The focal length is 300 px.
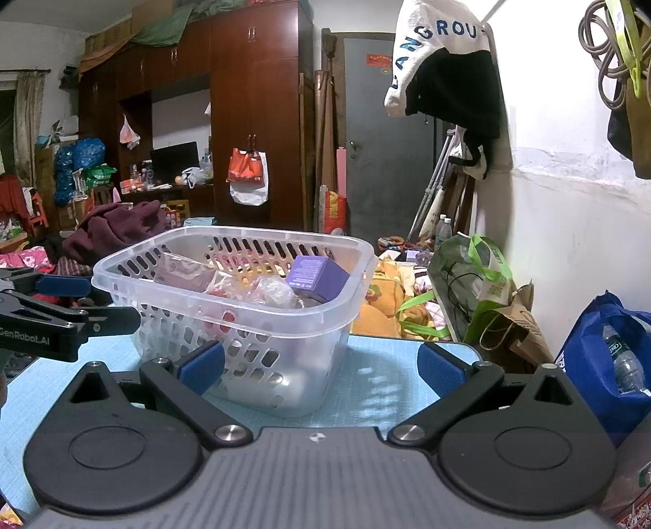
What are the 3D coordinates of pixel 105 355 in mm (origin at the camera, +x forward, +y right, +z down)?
(324, -297, 115)

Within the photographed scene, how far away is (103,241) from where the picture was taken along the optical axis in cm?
85.5

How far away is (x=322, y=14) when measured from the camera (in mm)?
2183

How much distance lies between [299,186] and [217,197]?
748 mm

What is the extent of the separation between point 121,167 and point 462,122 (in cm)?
310.3

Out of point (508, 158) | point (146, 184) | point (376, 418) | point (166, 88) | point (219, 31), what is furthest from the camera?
point (146, 184)

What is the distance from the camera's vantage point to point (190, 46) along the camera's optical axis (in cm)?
197.6

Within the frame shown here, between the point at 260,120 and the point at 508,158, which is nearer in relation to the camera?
the point at 508,158

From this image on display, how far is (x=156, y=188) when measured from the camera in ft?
8.46

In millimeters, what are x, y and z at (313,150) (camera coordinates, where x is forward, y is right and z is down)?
(2480, -84, -1044)

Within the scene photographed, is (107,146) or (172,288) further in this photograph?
(107,146)

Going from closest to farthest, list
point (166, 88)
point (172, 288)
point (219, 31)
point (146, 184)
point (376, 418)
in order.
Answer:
point (172, 288), point (376, 418), point (219, 31), point (166, 88), point (146, 184)

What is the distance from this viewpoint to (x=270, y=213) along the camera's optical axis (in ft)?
8.07

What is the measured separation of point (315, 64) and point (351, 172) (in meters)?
1.14

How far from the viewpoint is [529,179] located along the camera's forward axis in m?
0.81

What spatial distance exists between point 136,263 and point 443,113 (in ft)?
3.73

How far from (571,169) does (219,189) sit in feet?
8.17

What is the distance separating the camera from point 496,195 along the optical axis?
3.617 ft

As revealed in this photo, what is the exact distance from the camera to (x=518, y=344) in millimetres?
585

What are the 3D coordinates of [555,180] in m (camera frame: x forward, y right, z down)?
(0.644, 0.655, -0.257)

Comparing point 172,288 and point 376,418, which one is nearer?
point 172,288

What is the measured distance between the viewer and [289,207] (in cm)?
242.3

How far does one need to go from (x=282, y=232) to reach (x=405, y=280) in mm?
785
